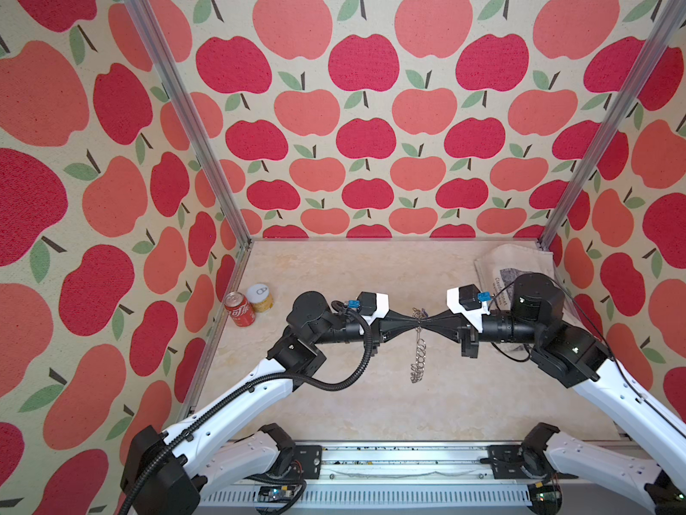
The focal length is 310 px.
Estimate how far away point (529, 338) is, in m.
0.518
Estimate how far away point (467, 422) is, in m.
0.813
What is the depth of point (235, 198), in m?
1.141
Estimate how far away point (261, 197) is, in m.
1.139
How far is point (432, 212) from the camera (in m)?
1.192
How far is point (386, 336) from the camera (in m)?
0.598
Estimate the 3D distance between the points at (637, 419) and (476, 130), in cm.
82.8
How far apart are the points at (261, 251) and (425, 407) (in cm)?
81.4
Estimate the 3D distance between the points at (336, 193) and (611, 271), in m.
0.905
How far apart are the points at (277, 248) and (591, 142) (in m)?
1.126
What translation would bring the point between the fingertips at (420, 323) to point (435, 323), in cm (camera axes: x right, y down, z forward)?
2.3, -0.4, -2.5
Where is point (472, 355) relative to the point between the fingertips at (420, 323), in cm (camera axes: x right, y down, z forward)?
8.5, 5.0, -3.7
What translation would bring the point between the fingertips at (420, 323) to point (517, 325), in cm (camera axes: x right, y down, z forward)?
15.1, -0.7, -6.6
